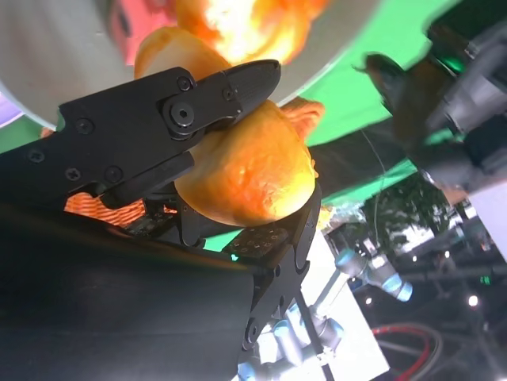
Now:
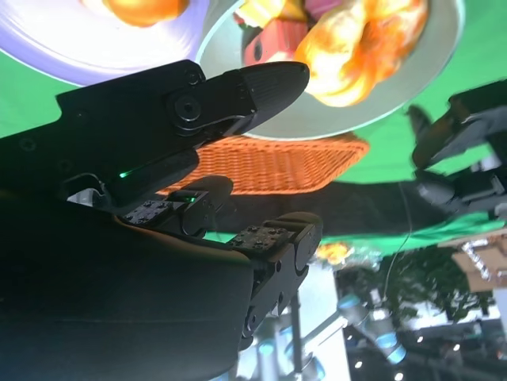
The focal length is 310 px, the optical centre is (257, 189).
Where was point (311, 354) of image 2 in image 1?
[325, 317]
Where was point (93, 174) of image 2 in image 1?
on the gripper
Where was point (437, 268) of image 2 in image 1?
[413, 192]
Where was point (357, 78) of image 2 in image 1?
[282, 22]
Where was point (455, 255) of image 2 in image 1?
[424, 176]
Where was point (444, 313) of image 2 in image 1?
[429, 229]
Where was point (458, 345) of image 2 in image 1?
[447, 252]
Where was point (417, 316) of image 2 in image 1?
[407, 241]
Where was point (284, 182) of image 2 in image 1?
hidden
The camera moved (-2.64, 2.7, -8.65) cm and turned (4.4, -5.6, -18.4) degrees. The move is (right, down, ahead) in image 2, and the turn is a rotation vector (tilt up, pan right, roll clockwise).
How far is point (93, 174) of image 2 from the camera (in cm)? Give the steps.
In image 1: it moves with the camera, so can't triangulate
Depth ~ 6.7 cm
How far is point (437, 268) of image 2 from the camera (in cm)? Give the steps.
In image 1: (413, 192)
Lens distortion: small
Corrected for the turn = (413, 192) rotated by (-4.4, 5.6, 18.4) degrees = (441, 274)
Disparity in y = 274 - 268 = 6 px, too small to triangulate
Depth ~ 395.0 cm
